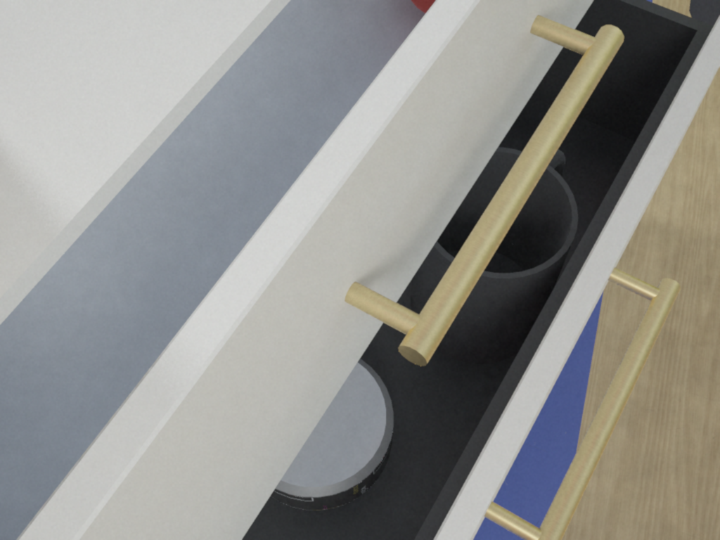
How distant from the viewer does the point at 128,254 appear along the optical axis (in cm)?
38.1

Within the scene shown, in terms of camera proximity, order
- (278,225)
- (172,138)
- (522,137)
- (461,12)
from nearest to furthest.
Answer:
(278,225) → (461,12) → (172,138) → (522,137)

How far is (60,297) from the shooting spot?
14.59 inches

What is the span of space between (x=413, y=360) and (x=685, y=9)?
6.209 feet

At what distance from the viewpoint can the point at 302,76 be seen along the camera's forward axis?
0.43m

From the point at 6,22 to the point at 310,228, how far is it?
11.3 cm

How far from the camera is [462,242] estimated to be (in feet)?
1.77

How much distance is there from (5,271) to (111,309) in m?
0.16

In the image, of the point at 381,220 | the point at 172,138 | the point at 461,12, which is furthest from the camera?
the point at 172,138

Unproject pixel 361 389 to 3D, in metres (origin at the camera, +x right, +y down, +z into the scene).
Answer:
(0.001, 0.065, 0.466)

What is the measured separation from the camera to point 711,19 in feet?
2.35

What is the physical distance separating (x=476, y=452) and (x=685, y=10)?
5.964ft

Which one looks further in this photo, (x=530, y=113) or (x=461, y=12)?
(x=530, y=113)

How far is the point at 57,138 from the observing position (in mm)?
233

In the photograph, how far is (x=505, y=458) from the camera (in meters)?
0.35

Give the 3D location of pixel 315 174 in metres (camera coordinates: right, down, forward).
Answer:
(-0.012, -0.027, 0.239)

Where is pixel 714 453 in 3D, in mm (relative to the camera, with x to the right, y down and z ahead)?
(585, 304, 1424)

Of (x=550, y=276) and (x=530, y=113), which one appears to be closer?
(x=550, y=276)

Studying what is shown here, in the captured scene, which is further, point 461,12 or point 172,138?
point 172,138

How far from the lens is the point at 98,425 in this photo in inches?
13.47

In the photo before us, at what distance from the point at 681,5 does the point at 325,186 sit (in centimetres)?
193.7

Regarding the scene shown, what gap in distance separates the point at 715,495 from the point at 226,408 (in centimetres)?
134.4

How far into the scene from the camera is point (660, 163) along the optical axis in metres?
0.42
